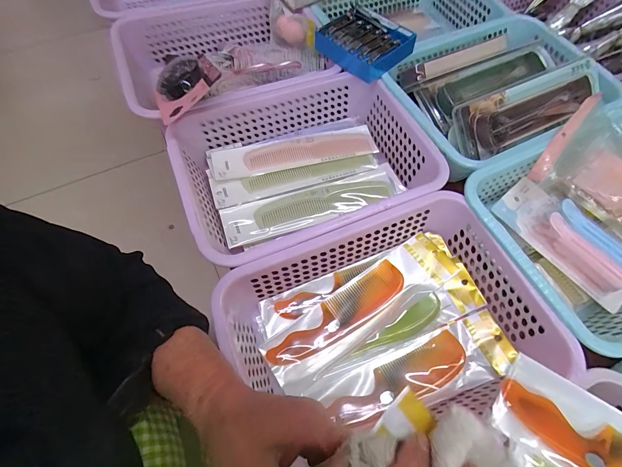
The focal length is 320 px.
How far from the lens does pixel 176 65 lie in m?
0.477

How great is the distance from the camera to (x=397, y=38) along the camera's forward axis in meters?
0.488

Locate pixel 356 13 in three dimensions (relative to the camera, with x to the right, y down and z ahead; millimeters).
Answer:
(75, -357, 515)

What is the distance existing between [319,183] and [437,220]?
175mm

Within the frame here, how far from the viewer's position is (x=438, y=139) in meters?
0.440

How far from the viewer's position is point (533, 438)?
28.4 centimetres

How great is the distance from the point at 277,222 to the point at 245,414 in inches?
10.60

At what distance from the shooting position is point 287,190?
46.7 cm

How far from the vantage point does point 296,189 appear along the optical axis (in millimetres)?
469

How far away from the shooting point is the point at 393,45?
1.585 ft

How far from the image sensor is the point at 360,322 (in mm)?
394

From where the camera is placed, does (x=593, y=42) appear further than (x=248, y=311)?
Yes

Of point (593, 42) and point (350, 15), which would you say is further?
point (593, 42)

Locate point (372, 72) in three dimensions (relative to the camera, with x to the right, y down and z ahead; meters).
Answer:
(0.097, -0.252, 0.495)

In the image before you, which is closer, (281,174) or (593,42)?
(281,174)

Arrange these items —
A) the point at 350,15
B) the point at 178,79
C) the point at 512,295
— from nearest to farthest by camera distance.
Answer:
the point at 512,295
the point at 178,79
the point at 350,15

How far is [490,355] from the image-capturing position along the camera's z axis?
0.385 meters

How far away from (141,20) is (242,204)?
0.406 metres

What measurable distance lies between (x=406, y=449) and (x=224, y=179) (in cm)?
40.3

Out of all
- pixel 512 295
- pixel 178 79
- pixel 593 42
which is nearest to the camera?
pixel 512 295

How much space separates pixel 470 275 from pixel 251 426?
338 millimetres

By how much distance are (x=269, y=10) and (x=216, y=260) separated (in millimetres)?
522

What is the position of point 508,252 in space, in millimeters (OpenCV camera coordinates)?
(235, 23, 377)
